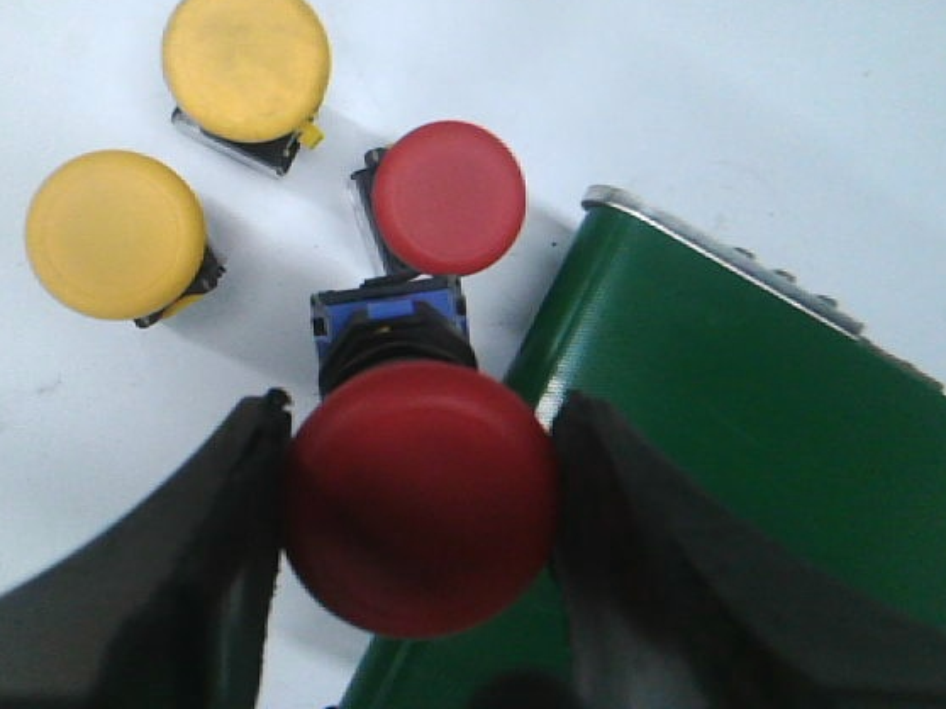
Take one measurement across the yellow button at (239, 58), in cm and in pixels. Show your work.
True size ~ 3.8 cm
Opposite edges: (163, 58), (329, 58)
Size in the image = 329 - 163 = 166 px
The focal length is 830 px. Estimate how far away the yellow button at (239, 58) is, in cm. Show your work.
Depth = focal length * true size / size in the image = 830 * 3.8 / 166 = 19.0 cm
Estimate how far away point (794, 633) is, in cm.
6.5
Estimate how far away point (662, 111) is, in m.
0.296
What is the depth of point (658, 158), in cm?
29.6
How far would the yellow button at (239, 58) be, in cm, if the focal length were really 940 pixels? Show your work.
Depth = focal length * true size / size in the image = 940 * 3.8 / 166 = 21.5 cm
